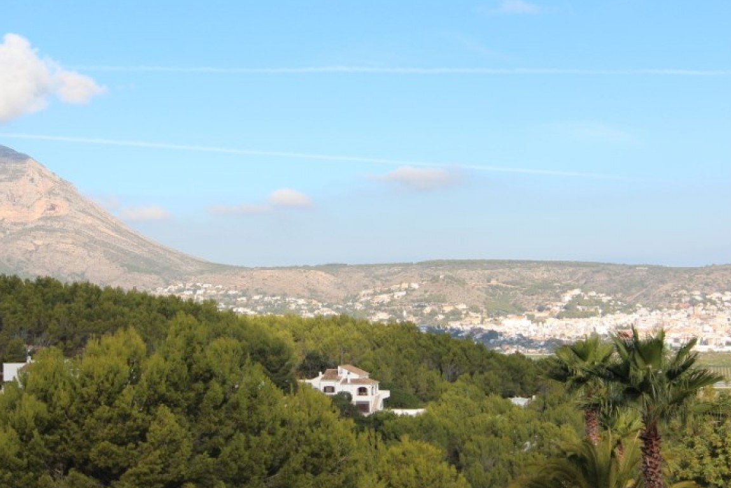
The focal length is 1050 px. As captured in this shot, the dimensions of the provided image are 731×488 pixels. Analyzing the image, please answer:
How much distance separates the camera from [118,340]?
95.7ft

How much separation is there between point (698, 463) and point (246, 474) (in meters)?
13.0

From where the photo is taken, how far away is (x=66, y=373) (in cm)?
2723

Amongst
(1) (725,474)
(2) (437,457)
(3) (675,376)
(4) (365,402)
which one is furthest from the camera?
(4) (365,402)

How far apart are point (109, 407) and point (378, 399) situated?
5303 centimetres

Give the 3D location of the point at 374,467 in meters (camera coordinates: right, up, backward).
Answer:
(0.27, -7.52, -35.70)

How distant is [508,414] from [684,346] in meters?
39.4

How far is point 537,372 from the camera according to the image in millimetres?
80435

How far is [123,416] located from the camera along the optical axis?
26271 mm

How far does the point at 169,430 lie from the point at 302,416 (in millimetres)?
7176

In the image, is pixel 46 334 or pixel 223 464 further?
pixel 46 334

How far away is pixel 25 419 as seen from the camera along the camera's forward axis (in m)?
26.2

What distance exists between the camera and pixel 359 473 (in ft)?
111

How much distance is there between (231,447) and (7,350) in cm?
5312

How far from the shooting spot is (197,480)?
27.3 meters

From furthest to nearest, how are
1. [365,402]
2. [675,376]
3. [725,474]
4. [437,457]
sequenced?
[365,402], [437,457], [725,474], [675,376]

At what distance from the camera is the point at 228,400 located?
29.8 m

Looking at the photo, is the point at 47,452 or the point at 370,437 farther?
the point at 370,437

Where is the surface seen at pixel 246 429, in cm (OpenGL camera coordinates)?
(-339, -527, -3002)

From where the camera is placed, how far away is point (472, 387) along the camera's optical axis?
7222cm

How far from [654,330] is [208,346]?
1728 centimetres

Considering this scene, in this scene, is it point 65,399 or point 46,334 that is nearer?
point 65,399

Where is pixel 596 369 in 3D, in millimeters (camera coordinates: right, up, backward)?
(3349, -1828, -15618)
